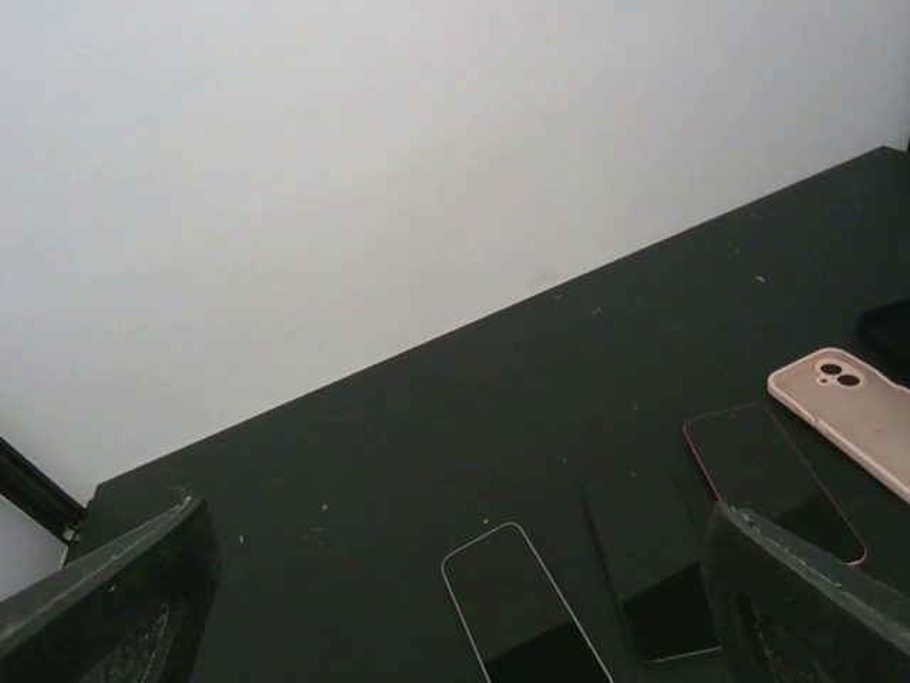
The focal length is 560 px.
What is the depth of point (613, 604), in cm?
38.6
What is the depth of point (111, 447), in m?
0.635
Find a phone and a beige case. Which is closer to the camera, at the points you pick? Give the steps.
Phone: at (526, 633), depth ≈ 38.5 cm
Beige case: at (860, 413), depth ≈ 44.0 cm
Compare the depths: 38.5 < 44.0
Closer to the camera: phone
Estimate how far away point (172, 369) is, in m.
0.608
